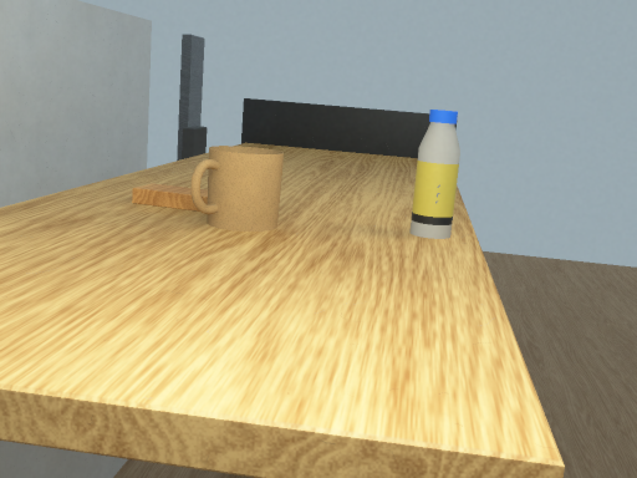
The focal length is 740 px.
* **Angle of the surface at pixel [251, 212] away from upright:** 1°
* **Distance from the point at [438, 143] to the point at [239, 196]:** 22.1 cm
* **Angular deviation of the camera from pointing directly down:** 78°
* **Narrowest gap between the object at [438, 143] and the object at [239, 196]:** 14.9 cm
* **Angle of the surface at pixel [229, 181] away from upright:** 1°
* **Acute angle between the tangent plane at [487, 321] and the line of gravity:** 90°
